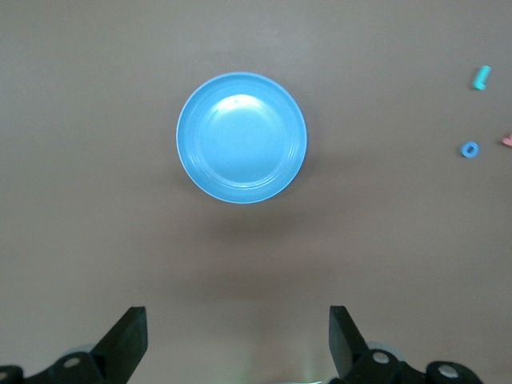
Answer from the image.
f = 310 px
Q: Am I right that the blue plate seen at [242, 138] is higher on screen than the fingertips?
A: Yes.
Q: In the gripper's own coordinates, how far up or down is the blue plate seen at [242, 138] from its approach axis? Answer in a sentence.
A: You'd move 0.122 metres up.
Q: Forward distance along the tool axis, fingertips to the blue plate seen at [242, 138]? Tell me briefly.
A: Roughly 0.331 metres.
